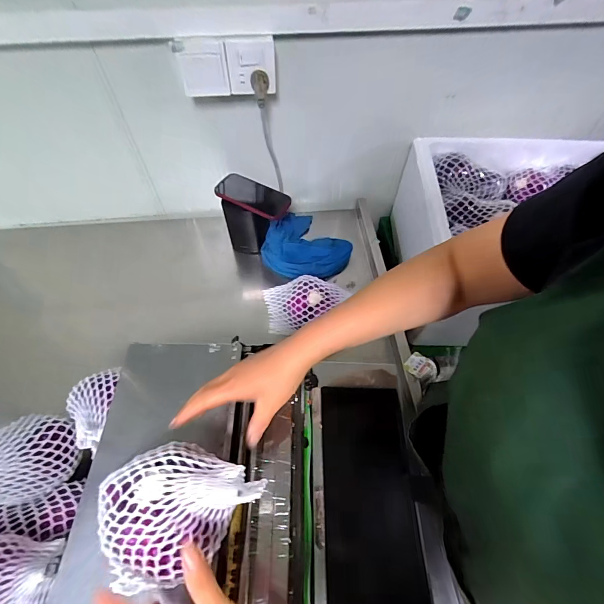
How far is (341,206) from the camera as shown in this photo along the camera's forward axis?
0.962 metres

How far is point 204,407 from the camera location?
0.378 m

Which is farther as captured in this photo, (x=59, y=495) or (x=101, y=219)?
(x=101, y=219)

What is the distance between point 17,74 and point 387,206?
2.807ft

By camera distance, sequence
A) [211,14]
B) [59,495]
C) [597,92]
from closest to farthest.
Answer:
[59,495] < [211,14] < [597,92]

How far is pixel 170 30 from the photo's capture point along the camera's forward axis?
2.029 feet

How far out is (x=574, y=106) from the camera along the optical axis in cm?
78.2

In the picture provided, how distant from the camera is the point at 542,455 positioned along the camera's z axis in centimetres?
20.2

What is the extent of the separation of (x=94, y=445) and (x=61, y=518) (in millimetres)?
95

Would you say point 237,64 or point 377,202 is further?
point 377,202

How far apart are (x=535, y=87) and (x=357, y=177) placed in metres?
0.427

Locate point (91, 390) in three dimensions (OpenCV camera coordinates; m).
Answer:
(-0.339, 0.142, 0.545)

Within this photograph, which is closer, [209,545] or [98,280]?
[209,545]

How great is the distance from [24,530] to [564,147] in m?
1.214

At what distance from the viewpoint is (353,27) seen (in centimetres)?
61.4

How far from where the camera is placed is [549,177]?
0.750 metres

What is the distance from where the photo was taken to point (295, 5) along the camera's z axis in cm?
58.7

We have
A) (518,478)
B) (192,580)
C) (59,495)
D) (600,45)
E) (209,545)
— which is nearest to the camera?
(518,478)

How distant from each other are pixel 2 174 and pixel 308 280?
73.0 cm

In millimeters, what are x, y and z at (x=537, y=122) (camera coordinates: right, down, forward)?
(570, -433, 818)

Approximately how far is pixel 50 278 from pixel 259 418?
0.940m

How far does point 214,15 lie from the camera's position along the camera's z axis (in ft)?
1.922

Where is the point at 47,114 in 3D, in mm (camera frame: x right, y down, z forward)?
(-502, -370, 668)
